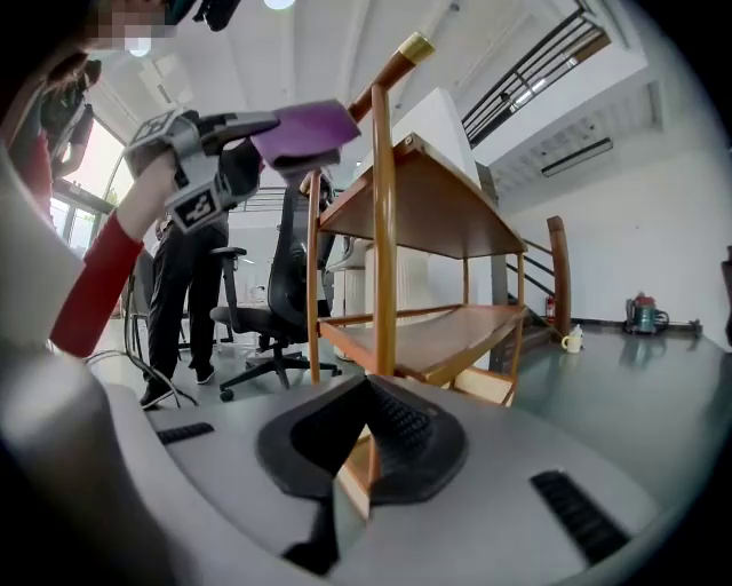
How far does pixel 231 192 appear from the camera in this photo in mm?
161

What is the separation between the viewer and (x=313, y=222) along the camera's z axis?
0.321 metres

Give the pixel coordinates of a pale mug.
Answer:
(570, 340)

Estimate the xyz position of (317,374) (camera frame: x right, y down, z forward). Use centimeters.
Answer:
(-10.5, 17.2, 33.6)

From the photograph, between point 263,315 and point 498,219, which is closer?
point 498,219

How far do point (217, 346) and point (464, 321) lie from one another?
182.8 cm

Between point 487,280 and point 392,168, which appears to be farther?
point 487,280

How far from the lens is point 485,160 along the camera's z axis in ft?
5.896

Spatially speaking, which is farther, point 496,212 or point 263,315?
point 263,315

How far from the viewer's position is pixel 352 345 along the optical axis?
21.4cm

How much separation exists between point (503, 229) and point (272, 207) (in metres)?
5.259

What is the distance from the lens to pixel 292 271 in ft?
2.370

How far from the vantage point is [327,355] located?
1354 mm

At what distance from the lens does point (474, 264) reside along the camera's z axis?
727 mm

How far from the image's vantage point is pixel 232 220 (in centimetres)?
378.1

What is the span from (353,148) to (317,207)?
6117 mm

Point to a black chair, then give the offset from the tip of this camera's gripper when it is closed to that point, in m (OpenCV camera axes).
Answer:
[273,308], offset (-0.346, 0.004, 0.497)

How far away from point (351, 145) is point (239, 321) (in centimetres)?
619.1

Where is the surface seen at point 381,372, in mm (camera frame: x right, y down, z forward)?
(12, 68, 139)
